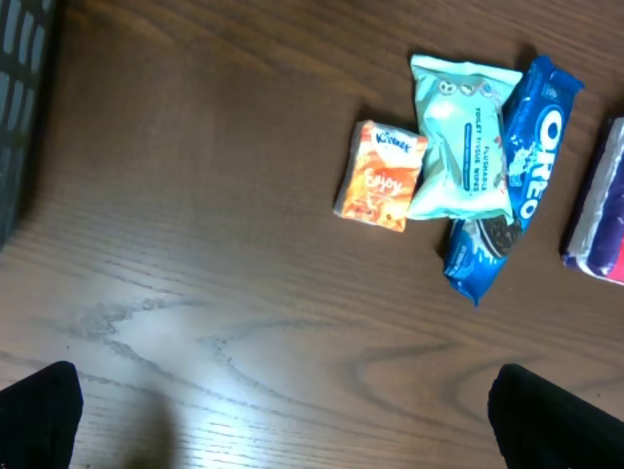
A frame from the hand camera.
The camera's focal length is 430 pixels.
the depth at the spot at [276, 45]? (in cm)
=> About 31.8 centimeters.
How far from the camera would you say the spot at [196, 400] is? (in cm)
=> About 33.8 centimeters.
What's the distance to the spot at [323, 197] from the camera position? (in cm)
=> About 34.1 centimeters.
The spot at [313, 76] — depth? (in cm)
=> About 32.7 centimeters.
